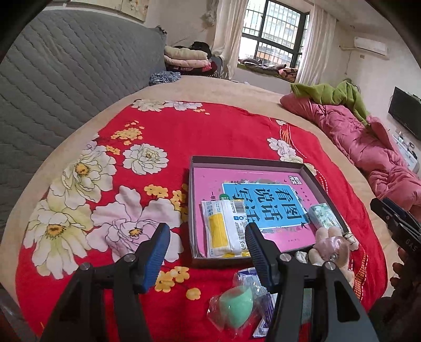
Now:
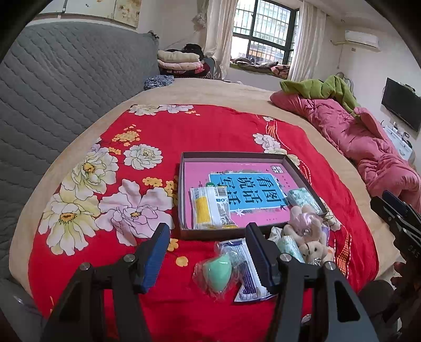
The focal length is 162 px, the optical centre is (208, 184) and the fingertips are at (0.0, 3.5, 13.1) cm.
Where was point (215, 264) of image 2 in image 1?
[234, 298]
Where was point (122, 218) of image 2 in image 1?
[119, 237]
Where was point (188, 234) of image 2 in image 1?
[201, 262]
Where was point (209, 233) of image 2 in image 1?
[227, 261]
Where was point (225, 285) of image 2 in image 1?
[244, 320]
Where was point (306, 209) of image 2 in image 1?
[333, 231]
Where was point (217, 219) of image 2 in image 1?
[236, 243]
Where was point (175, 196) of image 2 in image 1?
[183, 211]
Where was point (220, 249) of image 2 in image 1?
[240, 279]
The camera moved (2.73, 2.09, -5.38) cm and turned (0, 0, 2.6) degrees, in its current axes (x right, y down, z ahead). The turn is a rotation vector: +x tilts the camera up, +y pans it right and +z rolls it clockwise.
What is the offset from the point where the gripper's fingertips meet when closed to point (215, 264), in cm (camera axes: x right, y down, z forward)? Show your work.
In image 1: (234, 298)
Lens distortion: too large to triangulate
Depth ~ 19.3 cm
Right of the camera ~ 0.9 cm
Down from the camera ~ 10.5 cm
Offset = (right, down, depth) - fingertips = (0.9, 10.5, 19.3) - (0.0, 3.5, 13.1) = (0.9, 7.0, 6.2) cm
Between the fingers? no
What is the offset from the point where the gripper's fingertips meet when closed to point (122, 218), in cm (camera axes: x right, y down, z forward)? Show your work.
In image 1: (119, 237)
Lens distortion: too large to triangulate
Depth ~ 24.4 cm
Right of the camera ~ -14.7 cm
Down from the camera ~ 5.8 cm
Offset = (right, down, depth) - fingertips = (-14.7, 5.8, 24.4) - (0.0, 3.5, 13.1) = (-14.7, 2.3, 11.3) cm
Between the fingers? no
